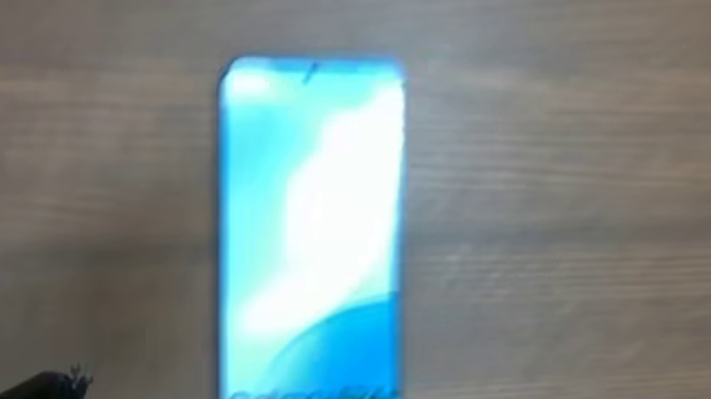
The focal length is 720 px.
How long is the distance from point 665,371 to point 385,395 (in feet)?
0.460

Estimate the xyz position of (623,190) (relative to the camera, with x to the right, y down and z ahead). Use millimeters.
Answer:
(131, -4, 337)

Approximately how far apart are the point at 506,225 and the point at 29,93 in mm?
212

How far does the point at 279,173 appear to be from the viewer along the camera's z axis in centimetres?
31.4

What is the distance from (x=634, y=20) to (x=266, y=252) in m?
0.208

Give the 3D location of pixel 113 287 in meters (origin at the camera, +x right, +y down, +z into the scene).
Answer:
(-0.098, 0.036, 0.309)

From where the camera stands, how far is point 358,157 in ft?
1.045

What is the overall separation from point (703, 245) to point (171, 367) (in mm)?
255

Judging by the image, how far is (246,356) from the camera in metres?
0.310

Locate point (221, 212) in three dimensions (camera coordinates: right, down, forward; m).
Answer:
(-0.055, 0.005, 0.312)

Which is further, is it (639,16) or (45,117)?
(639,16)

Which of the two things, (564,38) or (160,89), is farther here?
(564,38)

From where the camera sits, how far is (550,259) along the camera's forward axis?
0.332 meters

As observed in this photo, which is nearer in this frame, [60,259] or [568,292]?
[60,259]

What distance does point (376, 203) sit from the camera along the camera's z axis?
0.319m

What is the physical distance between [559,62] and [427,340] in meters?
0.144

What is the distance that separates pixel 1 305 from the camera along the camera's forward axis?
0.999 ft

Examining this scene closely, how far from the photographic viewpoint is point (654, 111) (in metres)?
0.339

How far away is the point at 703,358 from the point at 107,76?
1.006ft

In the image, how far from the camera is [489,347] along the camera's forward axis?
0.329m

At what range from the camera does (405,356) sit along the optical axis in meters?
0.324
